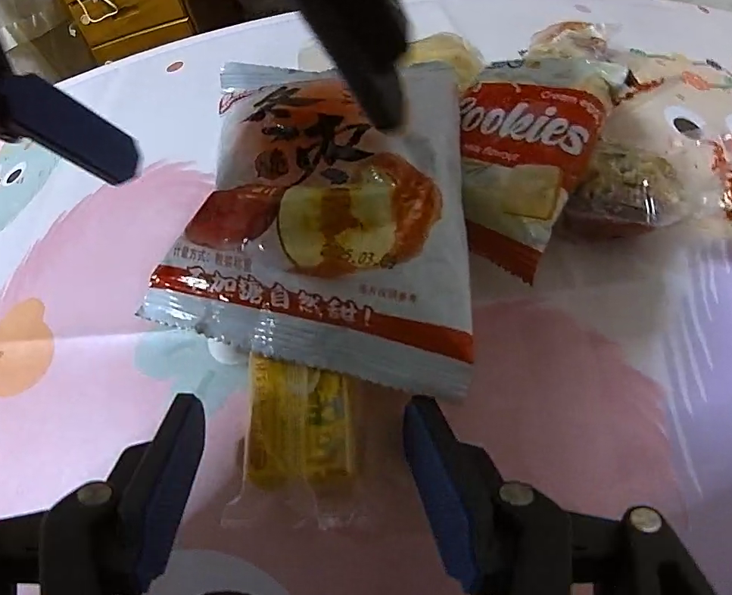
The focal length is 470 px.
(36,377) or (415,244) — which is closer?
(415,244)

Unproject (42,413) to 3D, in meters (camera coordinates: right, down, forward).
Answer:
(-0.123, 0.047, 0.143)

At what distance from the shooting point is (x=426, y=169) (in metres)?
0.125

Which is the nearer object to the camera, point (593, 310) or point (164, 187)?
point (593, 310)

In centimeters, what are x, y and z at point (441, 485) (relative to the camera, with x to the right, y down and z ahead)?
(1.7, 3.9, 9.1)

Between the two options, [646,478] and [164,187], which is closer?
[646,478]

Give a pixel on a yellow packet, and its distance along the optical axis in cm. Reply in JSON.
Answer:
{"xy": [302, 428], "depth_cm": 11.6}

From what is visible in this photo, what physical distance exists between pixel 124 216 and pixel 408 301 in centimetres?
15.1

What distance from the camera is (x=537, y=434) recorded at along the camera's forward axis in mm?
124

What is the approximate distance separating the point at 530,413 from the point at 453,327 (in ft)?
0.133

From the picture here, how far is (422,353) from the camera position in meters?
0.115

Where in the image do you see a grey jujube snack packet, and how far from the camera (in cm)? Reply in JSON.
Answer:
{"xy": [325, 222], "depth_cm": 12.1}

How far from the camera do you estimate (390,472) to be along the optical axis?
0.407ft

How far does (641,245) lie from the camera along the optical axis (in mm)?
153

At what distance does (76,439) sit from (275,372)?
0.277 ft

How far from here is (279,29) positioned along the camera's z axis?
10.90 inches

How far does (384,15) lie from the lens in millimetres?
76

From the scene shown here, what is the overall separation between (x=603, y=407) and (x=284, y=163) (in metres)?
0.121

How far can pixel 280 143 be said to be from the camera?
0.133 meters
